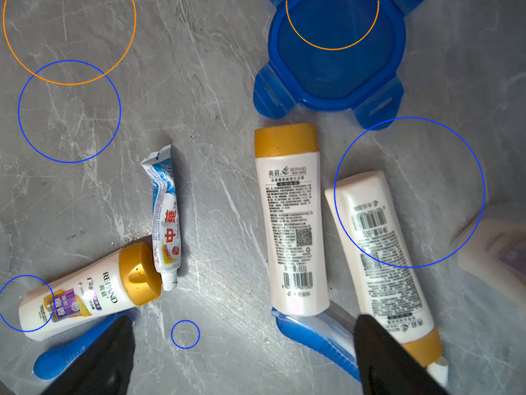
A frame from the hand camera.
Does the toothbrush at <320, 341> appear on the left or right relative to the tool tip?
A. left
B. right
B
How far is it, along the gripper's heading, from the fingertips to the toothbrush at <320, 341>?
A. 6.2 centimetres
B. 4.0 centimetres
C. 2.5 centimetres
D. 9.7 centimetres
A
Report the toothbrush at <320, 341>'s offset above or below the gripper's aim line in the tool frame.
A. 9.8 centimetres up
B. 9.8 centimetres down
B
